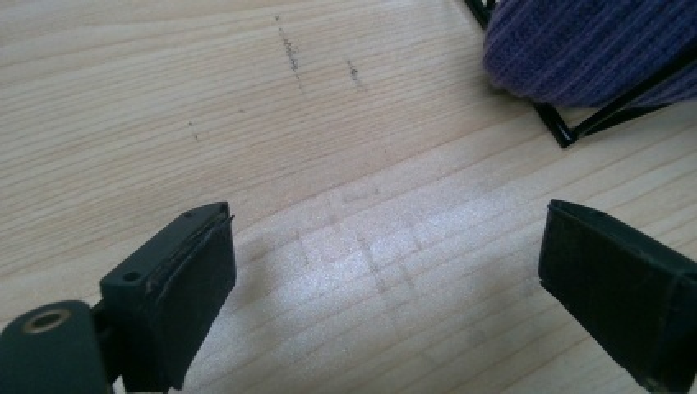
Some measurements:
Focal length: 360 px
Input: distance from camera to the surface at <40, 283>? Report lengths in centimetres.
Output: approx. 11.3 cm
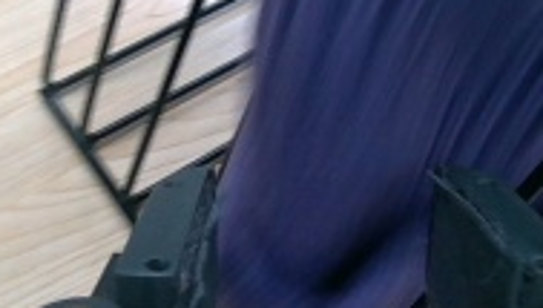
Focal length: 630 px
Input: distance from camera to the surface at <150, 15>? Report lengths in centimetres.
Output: approx. 26.9 cm
